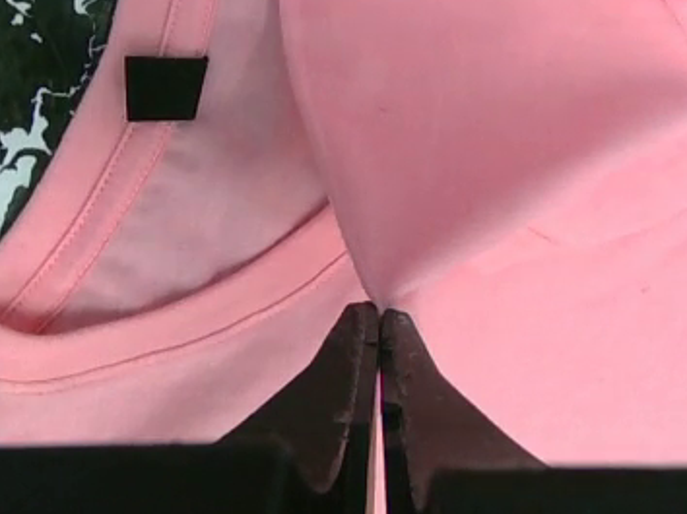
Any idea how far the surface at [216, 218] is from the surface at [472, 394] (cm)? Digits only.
12.5
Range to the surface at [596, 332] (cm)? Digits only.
29.3
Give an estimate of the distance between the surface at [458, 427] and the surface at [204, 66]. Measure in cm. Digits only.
13.4
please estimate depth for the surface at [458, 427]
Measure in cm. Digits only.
8.6
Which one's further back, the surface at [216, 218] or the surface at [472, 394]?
surface at [472, 394]
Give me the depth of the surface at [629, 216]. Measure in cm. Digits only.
27.6
